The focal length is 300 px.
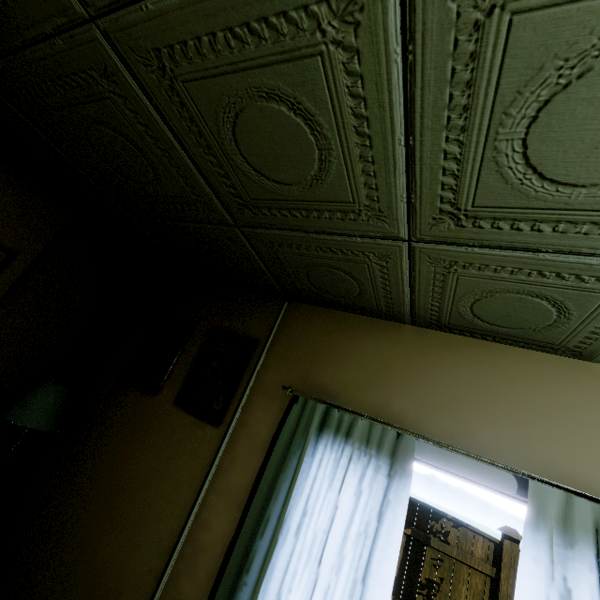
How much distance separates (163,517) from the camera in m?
2.00

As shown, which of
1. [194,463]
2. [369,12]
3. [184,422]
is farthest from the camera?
[184,422]

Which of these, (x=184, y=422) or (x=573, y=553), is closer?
(x=573, y=553)

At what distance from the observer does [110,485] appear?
7.32ft

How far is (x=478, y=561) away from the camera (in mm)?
4793

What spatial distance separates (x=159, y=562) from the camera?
1.87 metres

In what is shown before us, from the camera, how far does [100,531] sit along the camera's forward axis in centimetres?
208

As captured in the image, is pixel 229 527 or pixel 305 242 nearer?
pixel 305 242

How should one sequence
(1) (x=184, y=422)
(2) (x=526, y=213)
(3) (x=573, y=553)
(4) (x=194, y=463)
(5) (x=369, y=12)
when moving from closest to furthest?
(5) (x=369, y=12) < (2) (x=526, y=213) < (3) (x=573, y=553) < (4) (x=194, y=463) < (1) (x=184, y=422)

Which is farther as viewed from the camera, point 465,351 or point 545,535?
point 465,351

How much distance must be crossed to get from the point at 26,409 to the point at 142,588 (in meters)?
1.45

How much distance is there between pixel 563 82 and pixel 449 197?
42cm

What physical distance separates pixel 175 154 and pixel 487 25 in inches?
50.3

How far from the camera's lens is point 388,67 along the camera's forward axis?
0.81m

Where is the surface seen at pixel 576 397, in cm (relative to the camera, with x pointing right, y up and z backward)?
(150, -53, -163)

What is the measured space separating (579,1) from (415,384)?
175cm

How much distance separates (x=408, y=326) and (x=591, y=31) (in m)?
1.68

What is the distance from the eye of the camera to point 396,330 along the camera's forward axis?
83.7 inches

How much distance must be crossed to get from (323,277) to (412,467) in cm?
121

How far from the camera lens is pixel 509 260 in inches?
49.1

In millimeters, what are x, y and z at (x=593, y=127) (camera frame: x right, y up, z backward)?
(742, 437, -757)

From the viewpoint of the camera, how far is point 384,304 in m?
1.98

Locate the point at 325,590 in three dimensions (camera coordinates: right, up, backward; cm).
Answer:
(13, -147, -152)
